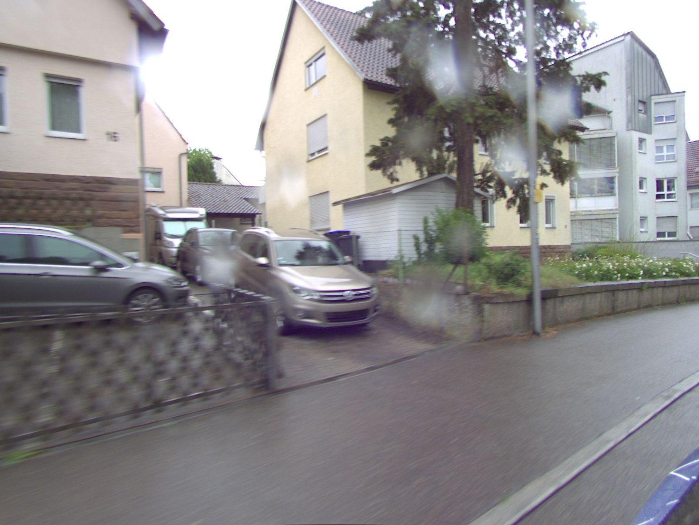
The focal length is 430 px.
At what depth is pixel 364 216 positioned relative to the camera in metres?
11.3

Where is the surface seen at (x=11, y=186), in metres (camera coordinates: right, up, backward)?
(-7.61, 1.64, -9.51)

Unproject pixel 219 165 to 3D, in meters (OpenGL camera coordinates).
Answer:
(-15.62, 11.14, -51.31)

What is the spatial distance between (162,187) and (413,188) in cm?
1733

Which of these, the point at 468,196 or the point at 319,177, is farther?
the point at 319,177

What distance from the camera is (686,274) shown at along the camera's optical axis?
14.9m

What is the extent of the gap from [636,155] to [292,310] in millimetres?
32470

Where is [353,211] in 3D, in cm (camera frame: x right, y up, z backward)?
(10, 133, -1176)

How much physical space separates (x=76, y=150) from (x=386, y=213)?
7638mm

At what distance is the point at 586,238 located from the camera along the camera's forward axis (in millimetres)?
30567

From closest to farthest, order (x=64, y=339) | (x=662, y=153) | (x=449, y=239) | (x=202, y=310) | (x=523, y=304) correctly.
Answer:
(x=202, y=310)
(x=64, y=339)
(x=523, y=304)
(x=449, y=239)
(x=662, y=153)

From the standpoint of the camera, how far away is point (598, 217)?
30.3m

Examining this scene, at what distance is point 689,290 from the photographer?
47.5ft

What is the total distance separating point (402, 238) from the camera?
10223 mm

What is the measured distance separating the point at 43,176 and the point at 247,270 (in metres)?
5.62

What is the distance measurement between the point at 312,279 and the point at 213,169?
157 ft

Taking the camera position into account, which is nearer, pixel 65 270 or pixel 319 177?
pixel 65 270

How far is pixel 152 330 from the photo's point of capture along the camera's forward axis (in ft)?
22.8

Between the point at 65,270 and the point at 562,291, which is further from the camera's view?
the point at 562,291

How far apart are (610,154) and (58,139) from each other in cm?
3203

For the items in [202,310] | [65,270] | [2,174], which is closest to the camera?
[202,310]

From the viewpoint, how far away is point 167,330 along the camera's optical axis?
703 cm

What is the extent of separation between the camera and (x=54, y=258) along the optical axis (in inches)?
312
